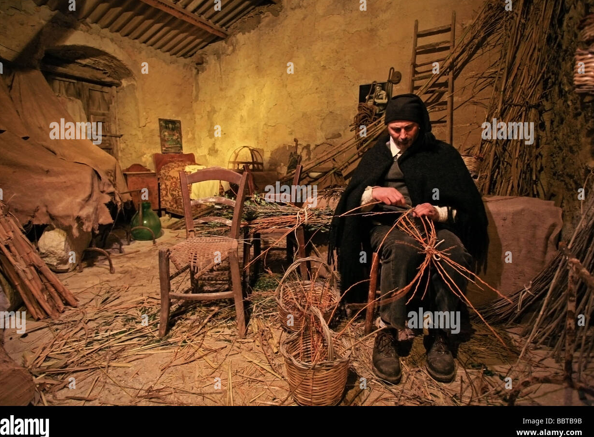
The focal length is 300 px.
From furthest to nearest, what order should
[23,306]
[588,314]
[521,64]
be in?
[521,64] → [23,306] → [588,314]

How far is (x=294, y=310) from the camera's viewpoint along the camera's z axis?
2.14 m

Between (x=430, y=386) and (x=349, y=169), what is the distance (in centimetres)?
363

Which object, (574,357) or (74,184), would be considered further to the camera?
(74,184)

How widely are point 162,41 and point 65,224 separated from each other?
16.6 ft

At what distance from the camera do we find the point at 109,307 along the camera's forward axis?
2.63 m

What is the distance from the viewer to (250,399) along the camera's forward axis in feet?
5.44

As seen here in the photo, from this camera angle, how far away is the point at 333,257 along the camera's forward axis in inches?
96.6

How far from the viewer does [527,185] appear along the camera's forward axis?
2.91 meters

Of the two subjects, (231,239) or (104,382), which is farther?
(231,239)

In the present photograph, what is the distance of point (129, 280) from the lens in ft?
10.6

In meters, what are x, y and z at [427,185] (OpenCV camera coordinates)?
(0.88, -0.23, 2.02)

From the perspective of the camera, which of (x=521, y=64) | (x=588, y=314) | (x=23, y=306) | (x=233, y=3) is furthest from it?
(x=233, y=3)

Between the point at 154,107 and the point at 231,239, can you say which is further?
the point at 154,107

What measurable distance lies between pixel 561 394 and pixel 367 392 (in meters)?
1.02

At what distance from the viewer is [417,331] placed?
232 centimetres

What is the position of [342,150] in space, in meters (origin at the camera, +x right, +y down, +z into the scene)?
(0.71, -1.07, 4.70)

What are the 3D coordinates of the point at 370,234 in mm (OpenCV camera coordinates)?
(533, 116, 2178)

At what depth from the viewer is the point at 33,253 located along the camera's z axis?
246 centimetres

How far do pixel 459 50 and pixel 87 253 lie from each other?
545 centimetres

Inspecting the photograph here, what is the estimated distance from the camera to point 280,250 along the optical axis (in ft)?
12.9

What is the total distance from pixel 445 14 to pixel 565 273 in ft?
12.2

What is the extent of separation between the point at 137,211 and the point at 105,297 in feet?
8.90
